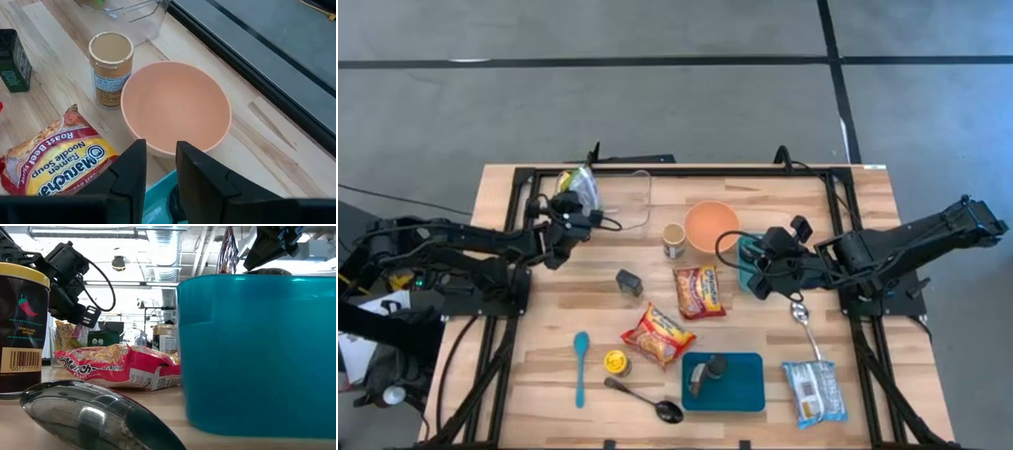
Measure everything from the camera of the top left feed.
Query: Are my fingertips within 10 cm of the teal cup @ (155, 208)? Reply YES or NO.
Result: NO.
